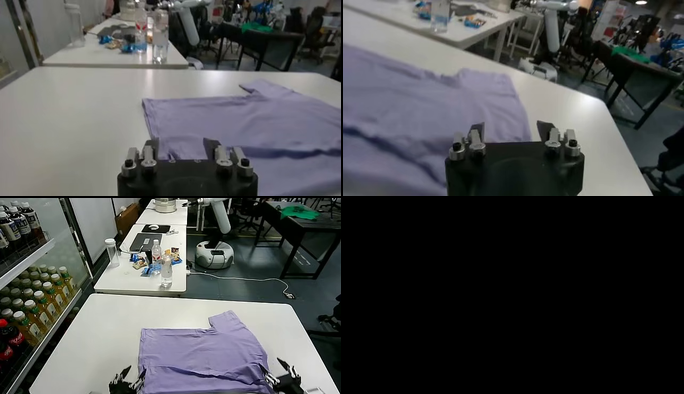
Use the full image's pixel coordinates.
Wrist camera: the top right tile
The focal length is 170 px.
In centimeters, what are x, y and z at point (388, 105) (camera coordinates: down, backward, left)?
(1.3, -33.4, 24.5)

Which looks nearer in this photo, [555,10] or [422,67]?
[422,67]

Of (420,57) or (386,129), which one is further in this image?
(420,57)

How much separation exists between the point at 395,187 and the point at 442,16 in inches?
27.12

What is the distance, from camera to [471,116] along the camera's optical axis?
374mm

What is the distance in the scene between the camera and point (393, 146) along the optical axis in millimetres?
263

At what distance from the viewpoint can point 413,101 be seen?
14.28 inches

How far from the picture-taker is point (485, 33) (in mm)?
1084

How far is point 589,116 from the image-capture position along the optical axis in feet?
1.761

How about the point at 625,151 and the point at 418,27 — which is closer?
the point at 625,151

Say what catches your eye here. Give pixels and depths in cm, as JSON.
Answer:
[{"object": "shirt", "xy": [412, 90], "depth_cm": 39.0}]

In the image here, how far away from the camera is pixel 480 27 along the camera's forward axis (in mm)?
1086

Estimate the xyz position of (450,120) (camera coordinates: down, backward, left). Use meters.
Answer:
(0.044, -0.344, 0.129)

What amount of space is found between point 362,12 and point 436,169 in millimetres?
864

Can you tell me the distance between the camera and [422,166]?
254 mm

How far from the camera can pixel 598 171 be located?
352 millimetres

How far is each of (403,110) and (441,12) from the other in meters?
0.539

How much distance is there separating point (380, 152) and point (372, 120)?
0.236 feet
